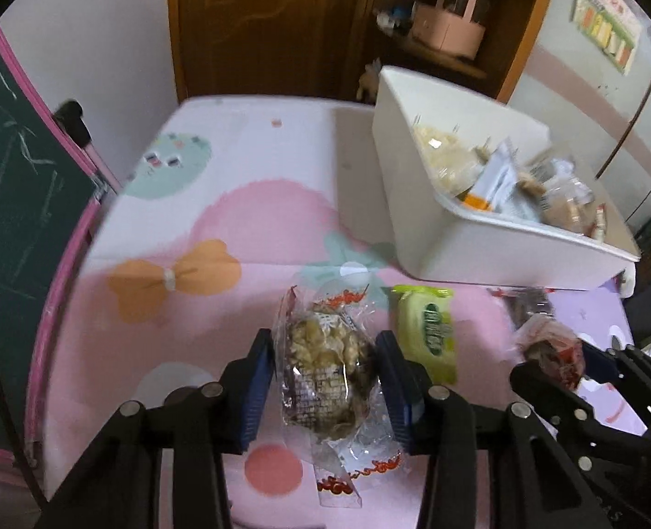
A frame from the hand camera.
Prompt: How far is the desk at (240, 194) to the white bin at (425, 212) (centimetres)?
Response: I'd say 16.0 centimetres.

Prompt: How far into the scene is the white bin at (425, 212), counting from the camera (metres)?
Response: The camera is 0.164 metres from the white bin at (425, 212).

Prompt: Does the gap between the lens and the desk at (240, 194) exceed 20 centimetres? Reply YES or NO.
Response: YES.

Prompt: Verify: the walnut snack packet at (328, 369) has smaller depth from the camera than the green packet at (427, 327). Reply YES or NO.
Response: YES.

